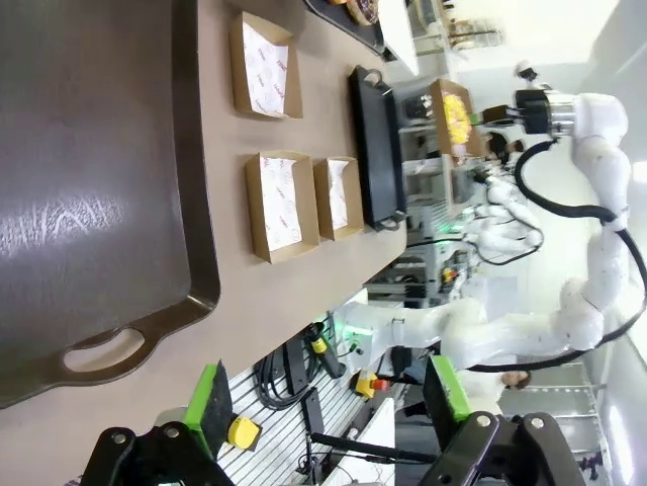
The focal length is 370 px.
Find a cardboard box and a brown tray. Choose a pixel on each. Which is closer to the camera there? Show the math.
Cardboard box: at (331, 230), depth ≈ 62.5 cm
Brown tray: at (108, 252), depth ≈ 28.8 cm
Comparison: 28.8 < 62.5
Closer: brown tray
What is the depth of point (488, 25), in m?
3.510
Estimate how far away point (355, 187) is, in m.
0.761
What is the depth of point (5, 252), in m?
0.201
